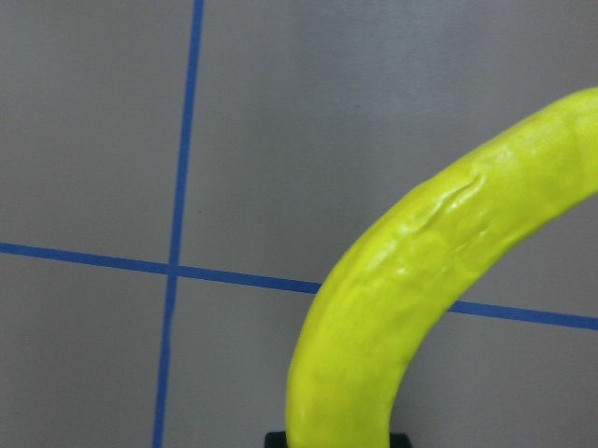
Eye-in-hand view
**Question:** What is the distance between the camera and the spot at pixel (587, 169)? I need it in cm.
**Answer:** 10.0 cm

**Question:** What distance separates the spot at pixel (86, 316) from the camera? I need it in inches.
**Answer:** 16.5 in

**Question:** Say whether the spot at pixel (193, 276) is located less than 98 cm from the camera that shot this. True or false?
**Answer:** true

